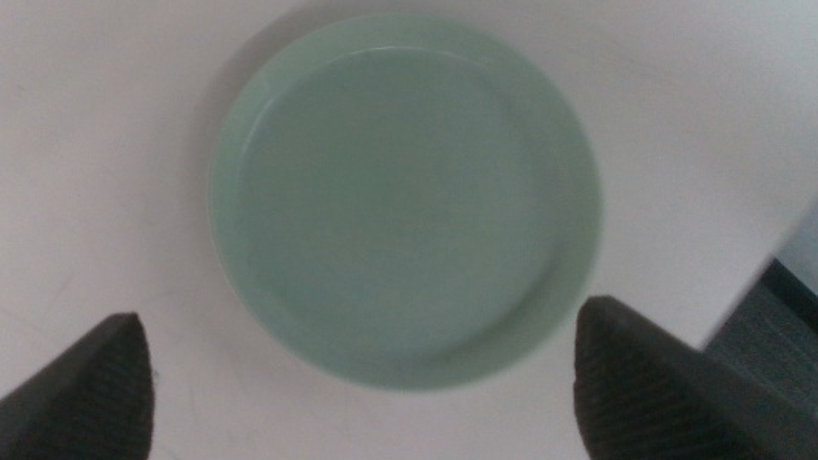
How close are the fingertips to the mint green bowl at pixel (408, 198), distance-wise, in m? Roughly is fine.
0.24 meters.
